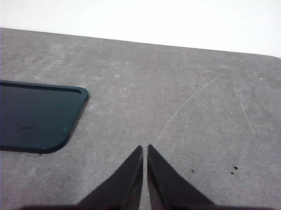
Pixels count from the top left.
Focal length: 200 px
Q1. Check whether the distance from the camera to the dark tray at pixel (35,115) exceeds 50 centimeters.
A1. no

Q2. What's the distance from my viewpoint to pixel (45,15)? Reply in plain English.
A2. Somewhere near 63.0 centimeters.

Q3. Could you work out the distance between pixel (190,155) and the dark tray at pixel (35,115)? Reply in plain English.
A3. roughly 24.2 centimeters

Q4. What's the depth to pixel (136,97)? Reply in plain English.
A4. It's roughly 38.8 centimeters from the lens.

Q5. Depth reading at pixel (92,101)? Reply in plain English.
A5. It's 36.1 centimeters away.

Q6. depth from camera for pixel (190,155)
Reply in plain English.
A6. Looks like 27.8 centimeters.

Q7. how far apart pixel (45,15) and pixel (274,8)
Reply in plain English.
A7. Around 71.5 centimeters.

